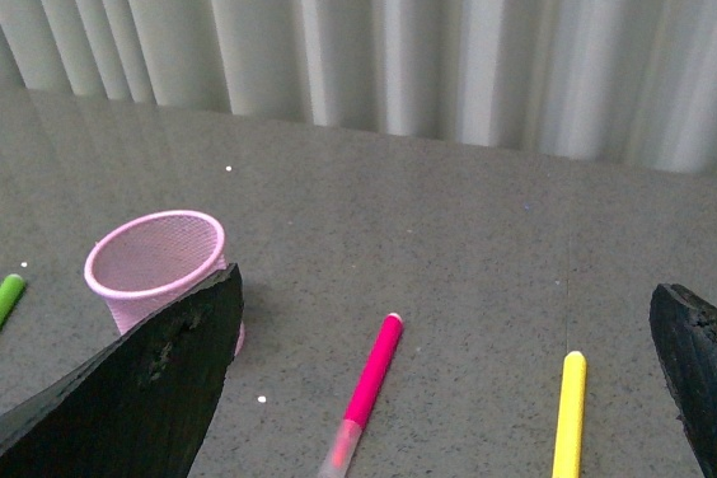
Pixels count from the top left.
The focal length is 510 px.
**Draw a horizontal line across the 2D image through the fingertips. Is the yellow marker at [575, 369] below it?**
Yes

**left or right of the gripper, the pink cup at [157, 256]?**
Left

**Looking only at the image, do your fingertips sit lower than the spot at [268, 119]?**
Yes

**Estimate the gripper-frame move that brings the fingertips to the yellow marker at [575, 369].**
Right by 112 mm, down by 229 mm, forward by 169 mm

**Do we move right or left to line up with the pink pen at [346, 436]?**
Left

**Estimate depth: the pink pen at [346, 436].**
Approx. 322 mm

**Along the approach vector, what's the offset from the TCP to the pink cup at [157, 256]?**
Approx. 227 mm

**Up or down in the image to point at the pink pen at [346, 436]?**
Down

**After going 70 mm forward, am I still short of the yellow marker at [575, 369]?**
Yes

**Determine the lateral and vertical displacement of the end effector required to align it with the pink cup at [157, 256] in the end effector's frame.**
Left by 200 mm, down by 174 mm

